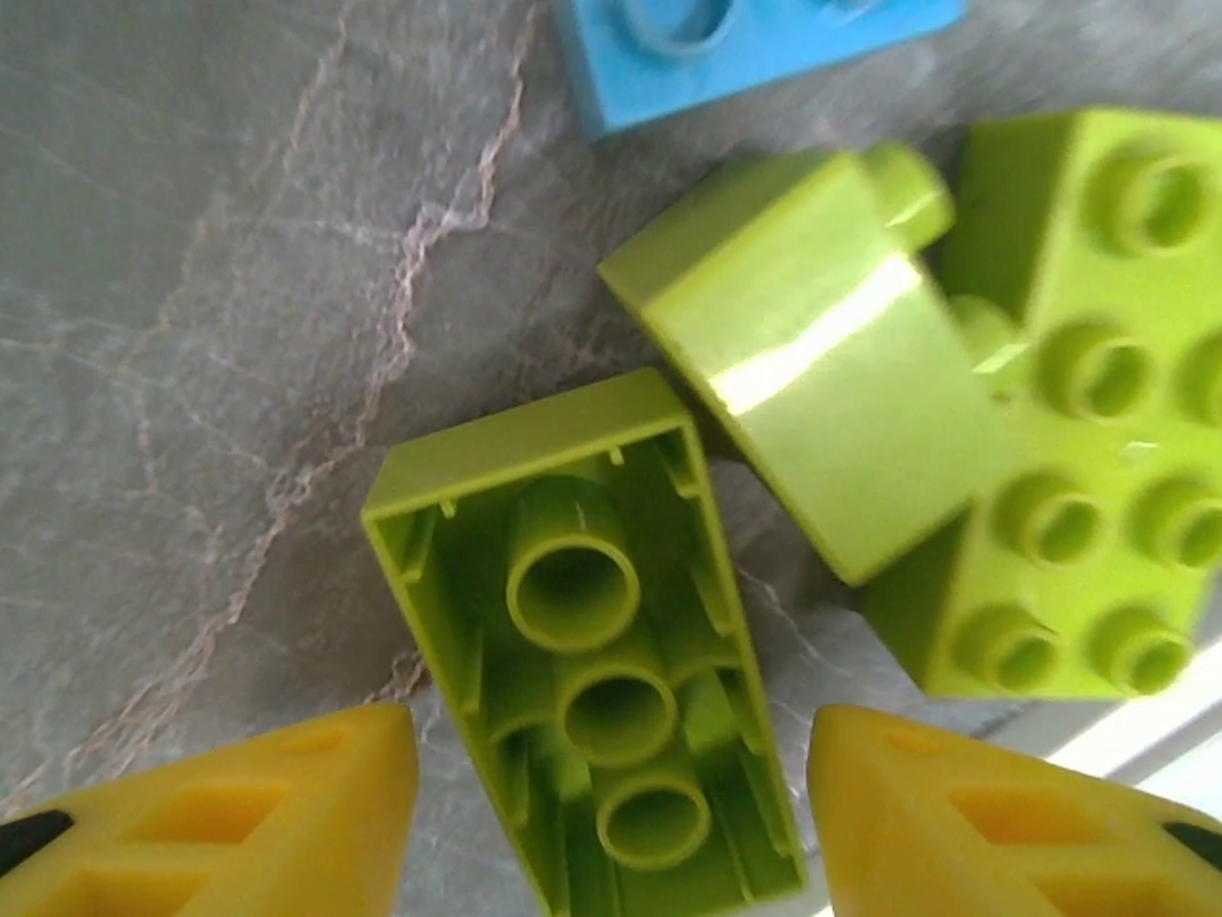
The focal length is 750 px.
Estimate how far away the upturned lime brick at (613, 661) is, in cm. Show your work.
Physical size ~ 3.1 cm
Edges: (451, 710), (744, 622)
Size in pixels = sqrt((744 - 451)**2 + (710 - 622)**2) = 306 px
Distance from the camera = focal length * physical size / size in pixels = 750 * 3.1 / 306 = 7.6 cm
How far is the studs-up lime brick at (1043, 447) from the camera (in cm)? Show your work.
Physical size ~ 6.2 cm
Edges: (1043, 117), (1043, 696)
Size in pixels = 696 - 117 = 579 px
Distance from the camera = focal length * physical size / size in pixels = 750 * 6.2 / 579 = 8.0 cm
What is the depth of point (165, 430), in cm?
8.6
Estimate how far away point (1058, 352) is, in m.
0.07
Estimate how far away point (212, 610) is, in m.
0.09
